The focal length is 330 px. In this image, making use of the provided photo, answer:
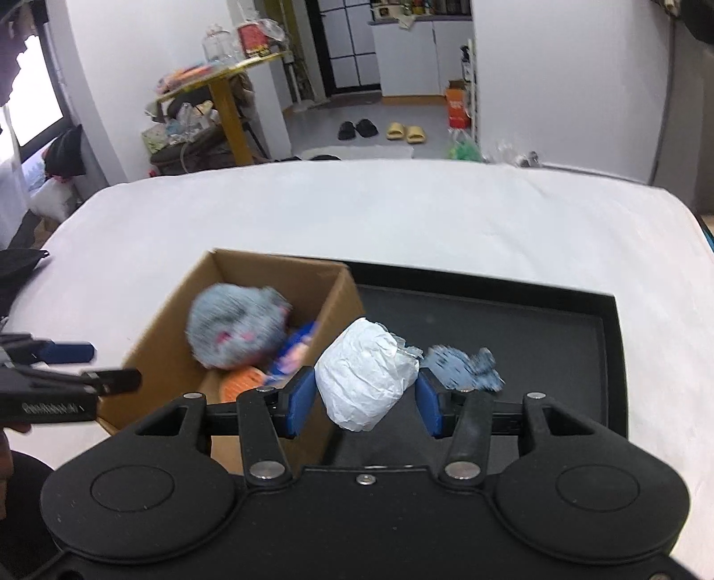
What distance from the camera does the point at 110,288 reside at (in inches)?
19.28

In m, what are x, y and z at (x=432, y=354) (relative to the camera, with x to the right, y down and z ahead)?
(0.059, 0.053, 0.284)

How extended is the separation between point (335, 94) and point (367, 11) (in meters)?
0.979

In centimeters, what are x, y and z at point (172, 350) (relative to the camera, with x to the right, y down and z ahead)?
(-17.8, 5.2, 26.6)

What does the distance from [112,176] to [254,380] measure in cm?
176.2

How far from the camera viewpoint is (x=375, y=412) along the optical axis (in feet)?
0.403

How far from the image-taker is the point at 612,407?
21.8 centimetres

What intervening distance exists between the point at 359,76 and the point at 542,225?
3121 mm

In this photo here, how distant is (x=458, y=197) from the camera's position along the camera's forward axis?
50.0 cm

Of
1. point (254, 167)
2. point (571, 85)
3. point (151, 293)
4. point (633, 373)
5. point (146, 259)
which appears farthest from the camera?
point (571, 85)

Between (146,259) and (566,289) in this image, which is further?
(146,259)

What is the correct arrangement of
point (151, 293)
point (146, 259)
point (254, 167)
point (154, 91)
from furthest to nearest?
point (154, 91) → point (254, 167) → point (146, 259) → point (151, 293)

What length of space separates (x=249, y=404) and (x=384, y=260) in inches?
13.57

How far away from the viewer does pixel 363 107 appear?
98.10 inches

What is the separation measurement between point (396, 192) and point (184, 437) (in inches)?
20.50

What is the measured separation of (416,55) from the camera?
6.790ft

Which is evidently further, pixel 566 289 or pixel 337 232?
pixel 337 232

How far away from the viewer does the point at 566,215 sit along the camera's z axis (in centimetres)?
43.0

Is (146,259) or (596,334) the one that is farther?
(146,259)

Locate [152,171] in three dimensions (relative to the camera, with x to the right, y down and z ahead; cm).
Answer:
(-108.7, -62.7, 135.4)

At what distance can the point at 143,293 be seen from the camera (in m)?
0.458

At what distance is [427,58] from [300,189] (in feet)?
7.450

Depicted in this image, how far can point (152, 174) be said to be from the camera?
4.440ft
